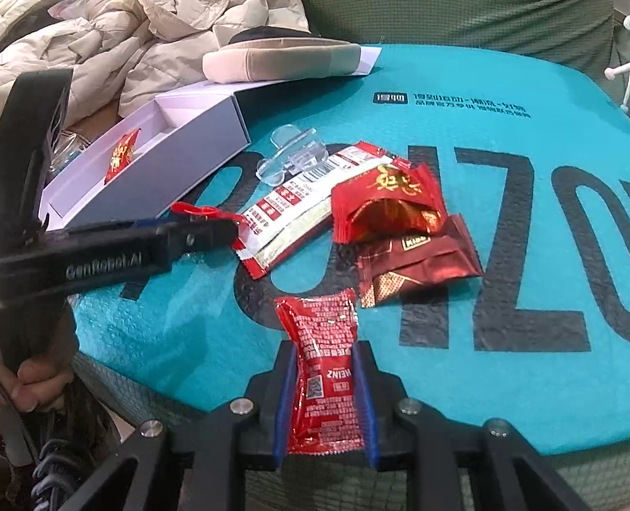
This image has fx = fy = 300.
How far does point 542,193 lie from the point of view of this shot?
0.176 m.
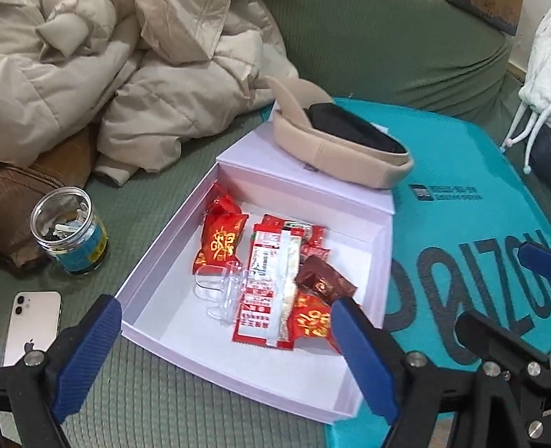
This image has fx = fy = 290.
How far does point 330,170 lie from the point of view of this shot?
0.350 m.
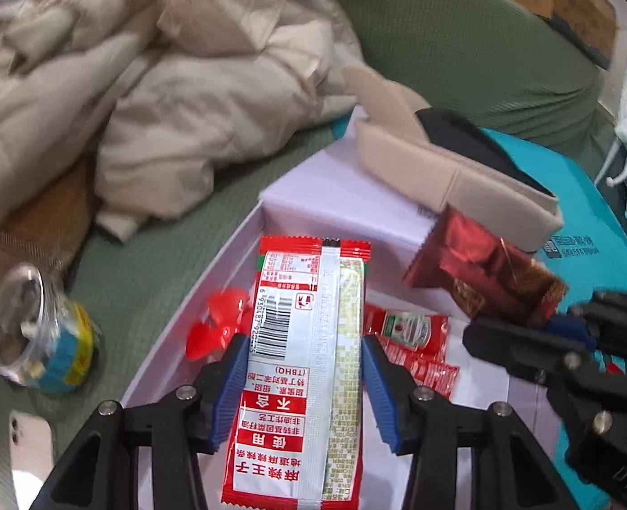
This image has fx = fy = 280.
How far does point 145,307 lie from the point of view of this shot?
0.186 m.
